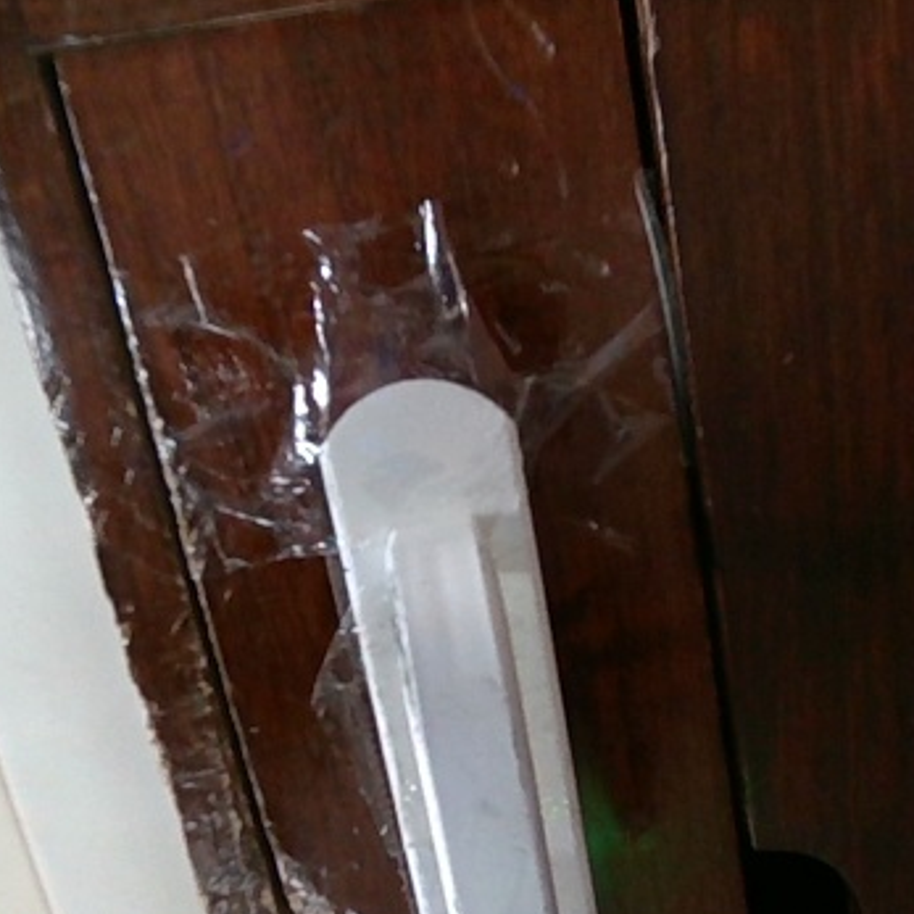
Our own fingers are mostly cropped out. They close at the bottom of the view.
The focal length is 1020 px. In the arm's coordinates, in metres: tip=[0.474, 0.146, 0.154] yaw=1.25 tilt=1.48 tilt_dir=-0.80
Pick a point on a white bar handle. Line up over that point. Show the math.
White bar handle: pixel (457, 728)
Going straight down, the gripper lands at: (582, 885)
Error right in the picture ≈ -0.022 m
Error up in the picture ≈ 0.038 m
Picture right, in the arm's axes = (cos(yaw), sin(yaw)) = (cos(1.25), sin(1.25)) = (0.315, 0.949)
Picture up, in the arm's axes = (-sin(yaw), cos(yaw)) = (-0.949, 0.315)
Move = error right * picture right + error up * picture up = -0.022 * (0.315, 0.949) + 0.038 * (-0.949, 0.315) = (-0.043, -0.009) m
Goal = tip + move = (0.474, 0.146) + (-0.043, -0.009) = (0.431, 0.137) m
Distance to move = sqrt((-0.043)^2 + (-0.009)^2) = 0.044 m
Lined up already (within 0.02 m)? 0.044 >= 0.02, so no
